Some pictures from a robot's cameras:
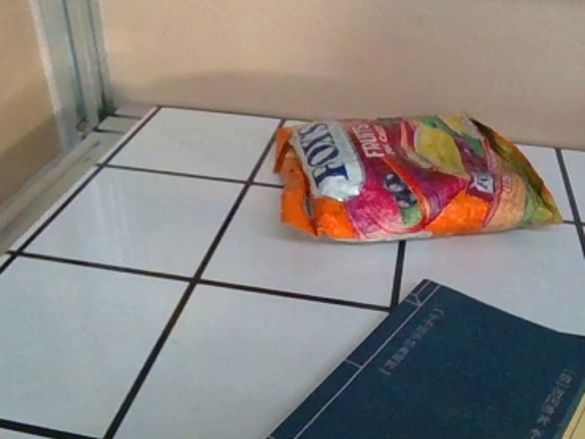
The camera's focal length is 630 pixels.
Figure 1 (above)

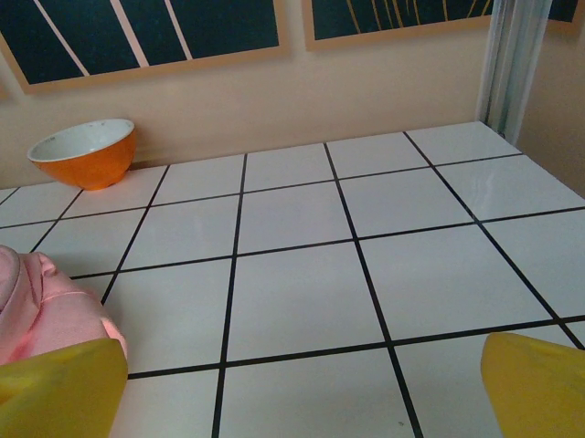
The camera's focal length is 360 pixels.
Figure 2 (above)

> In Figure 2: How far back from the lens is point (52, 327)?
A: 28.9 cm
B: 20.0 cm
B
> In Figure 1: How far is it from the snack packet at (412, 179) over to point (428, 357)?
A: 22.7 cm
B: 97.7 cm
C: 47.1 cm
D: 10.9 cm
D
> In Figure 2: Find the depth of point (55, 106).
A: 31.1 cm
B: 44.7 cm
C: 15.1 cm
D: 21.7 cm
B
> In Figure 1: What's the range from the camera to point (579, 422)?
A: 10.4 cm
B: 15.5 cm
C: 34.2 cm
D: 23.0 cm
D
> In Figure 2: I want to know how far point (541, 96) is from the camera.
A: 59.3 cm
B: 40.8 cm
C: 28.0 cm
B
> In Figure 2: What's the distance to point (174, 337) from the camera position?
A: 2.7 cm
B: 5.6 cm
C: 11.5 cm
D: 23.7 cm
D
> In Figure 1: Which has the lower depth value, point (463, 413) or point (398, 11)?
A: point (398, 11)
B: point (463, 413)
B
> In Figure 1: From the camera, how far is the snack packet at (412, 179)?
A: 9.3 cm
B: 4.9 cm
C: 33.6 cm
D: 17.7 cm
C
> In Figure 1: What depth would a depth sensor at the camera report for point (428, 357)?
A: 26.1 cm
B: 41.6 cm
A
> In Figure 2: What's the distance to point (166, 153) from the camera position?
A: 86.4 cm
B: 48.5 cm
B
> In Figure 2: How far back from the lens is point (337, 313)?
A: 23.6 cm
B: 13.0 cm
A
